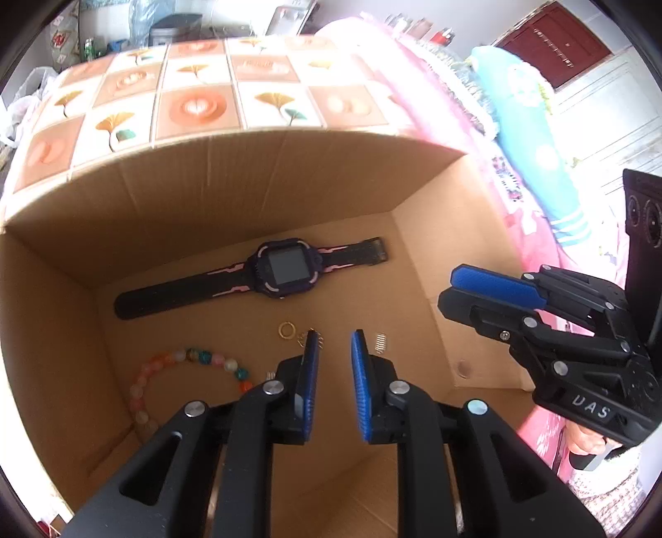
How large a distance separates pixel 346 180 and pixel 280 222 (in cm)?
5.9

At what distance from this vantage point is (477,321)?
0.108m

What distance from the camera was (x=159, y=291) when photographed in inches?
5.91

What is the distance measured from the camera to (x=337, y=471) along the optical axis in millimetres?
172

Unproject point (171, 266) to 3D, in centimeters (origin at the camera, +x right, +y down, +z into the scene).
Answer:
(-11.8, -0.9, 16.0)

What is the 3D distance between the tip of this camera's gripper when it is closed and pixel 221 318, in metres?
0.088

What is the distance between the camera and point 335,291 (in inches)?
8.38

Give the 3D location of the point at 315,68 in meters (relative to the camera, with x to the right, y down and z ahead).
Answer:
(-0.026, -0.321, 0.288)

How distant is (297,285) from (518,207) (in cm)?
41.2

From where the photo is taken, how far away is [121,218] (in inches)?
3.49

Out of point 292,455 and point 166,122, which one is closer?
point 292,455

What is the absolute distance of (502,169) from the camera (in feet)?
1.345

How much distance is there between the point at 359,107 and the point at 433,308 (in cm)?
27.6

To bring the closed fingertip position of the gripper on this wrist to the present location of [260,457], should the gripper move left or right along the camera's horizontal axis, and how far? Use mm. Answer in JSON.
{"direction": "left", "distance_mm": 18}

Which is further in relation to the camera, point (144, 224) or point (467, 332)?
point (467, 332)

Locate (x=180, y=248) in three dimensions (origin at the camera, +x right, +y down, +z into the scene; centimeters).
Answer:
(-10.3, -2.1, 14.9)

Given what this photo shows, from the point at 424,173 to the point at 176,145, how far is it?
18.1 cm

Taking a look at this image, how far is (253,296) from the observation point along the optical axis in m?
0.183

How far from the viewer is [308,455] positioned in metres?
0.167

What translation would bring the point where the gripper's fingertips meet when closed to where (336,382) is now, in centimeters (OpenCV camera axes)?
(0.4, 4.8, 6.3)

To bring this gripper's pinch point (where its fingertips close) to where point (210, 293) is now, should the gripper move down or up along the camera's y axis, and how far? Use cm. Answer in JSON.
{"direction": "up", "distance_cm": 2.5}

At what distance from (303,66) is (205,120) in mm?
198

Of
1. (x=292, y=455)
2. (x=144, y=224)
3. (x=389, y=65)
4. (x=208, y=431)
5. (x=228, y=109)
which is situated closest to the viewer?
(x=208, y=431)

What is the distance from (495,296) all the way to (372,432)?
0.109m

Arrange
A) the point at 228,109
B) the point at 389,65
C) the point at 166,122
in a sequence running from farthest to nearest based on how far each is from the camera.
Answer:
the point at 389,65 → the point at 228,109 → the point at 166,122

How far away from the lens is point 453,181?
18.7 cm

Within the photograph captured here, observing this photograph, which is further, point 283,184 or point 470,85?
point 470,85
